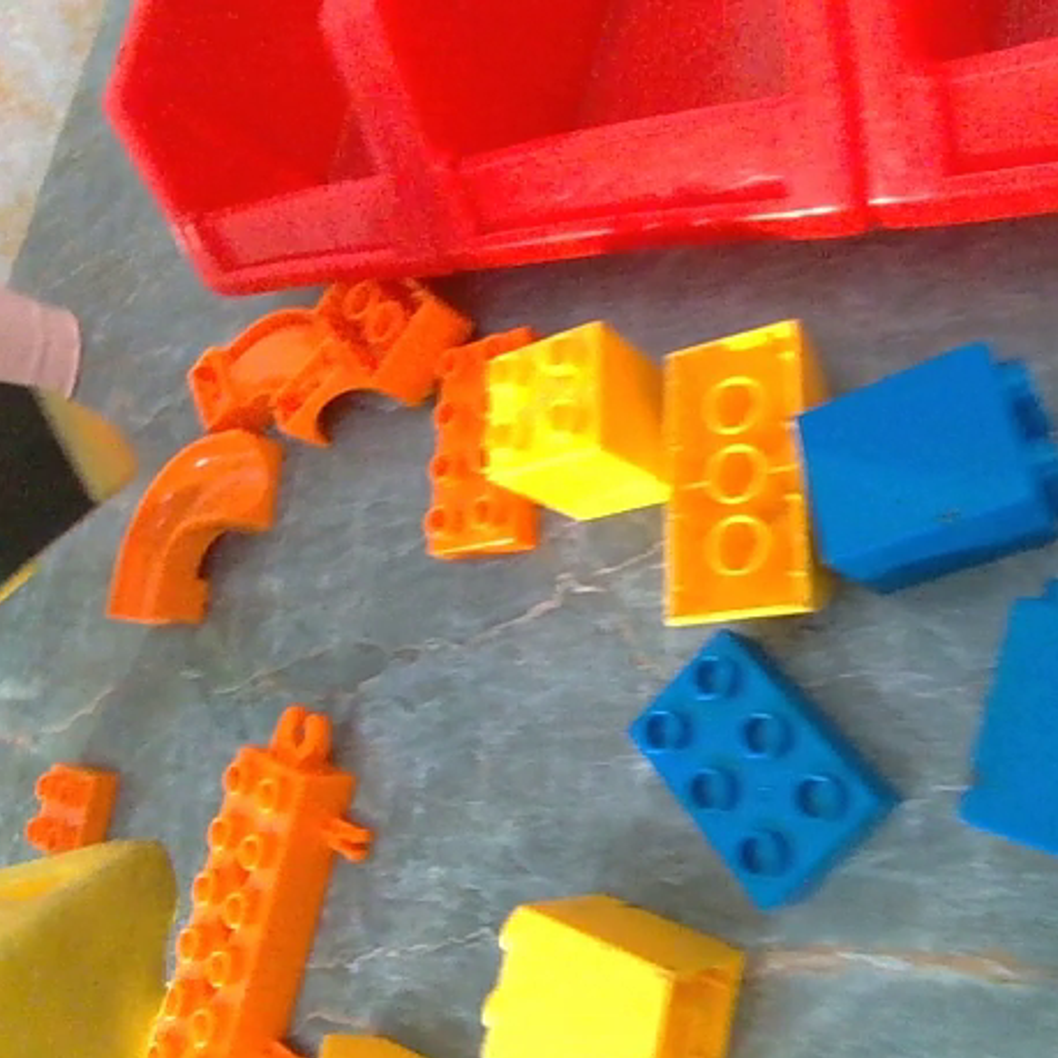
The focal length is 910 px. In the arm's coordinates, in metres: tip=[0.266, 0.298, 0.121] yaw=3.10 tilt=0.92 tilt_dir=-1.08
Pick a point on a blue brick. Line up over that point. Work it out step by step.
Blue brick: pixel (775, 786)
Going straight down, the gripper lands at: (929, 859)
Offset right in the image ≈ -0.023 m
Offset up in the image ≈ 0.014 m
Image right, in the arm's axes = (cos(yaw), sin(yaw)) = (cos(3.10), sin(3.10)) = (-0.999, 0.042)
Image up, in the arm's axes = (-sin(yaw), cos(yaw)) = (-0.042, -0.999)
Move = offset right * image right + offset up * image up = -0.023 * (-0.999, 0.042) + 0.014 * (-0.042, -0.999) = (0.022, -0.015) m
New position = tip + move = (0.266, 0.298) + (0.022, -0.015) = (0.288, 0.283) m
Length of the move = sqrt(0.022^2 + (-0.015)^2) = 0.027 m
Already lined up (within 0.02 m)? 0.027 >= 0.02, so no
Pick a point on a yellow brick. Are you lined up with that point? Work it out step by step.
Yellow brick: pixel (611, 1003)
Going straight down, the gripper lands at: (929, 859)
Offset right in the image ≈ -0.053 m
Offset up in the image ≈ -0.025 m
Image right, in the arm's axes = (cos(yaw), sin(yaw)) = (cos(3.10), sin(3.10)) = (-0.999, 0.042)
Image up, in the arm's axes = (-sin(yaw), cos(yaw)) = (-0.042, -0.999)
Move = offset right * image right + offset up * image up = -0.053 * (-0.999, 0.042) + (-0.025) * (-0.042, -0.999) = (0.054, 0.023) m
New position = tip + move = (0.266, 0.298) + (0.054, 0.023) = (0.320, 0.321) m
Length of the move = sqrt(0.054^2 + 0.023^2) = 0.059 m
Lined up (within 0.02 m)? 0.059 >= 0.02, so no
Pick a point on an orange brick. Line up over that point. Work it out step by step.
Orange brick: pixel (77, 795)
Going straight down, the gripper lands at: (929, 859)
Offset right in the image ≈ -0.297 m
Offset up in the image ≈ 0.019 m
Image right, in the arm's axes = (cos(yaw), sin(yaw)) = (cos(3.10), sin(3.10)) = (-0.999, 0.042)
Image up, in the arm's axes = (-sin(yaw), cos(yaw)) = (-0.042, -0.999)
Move = offset right * image right + offset up * image up = -0.297 * (-0.999, 0.042) + 0.019 * (-0.042, -0.999) = (0.296, -0.031) m
New position = tip + move = (0.266, 0.298) + (0.296, -0.031) = (0.562, 0.267) m
Length of the move = sqrt(0.296^2 + (-0.031)^2) = 0.298 m
Already lined up (within 0.02 m)? 0.298 >= 0.02, so no
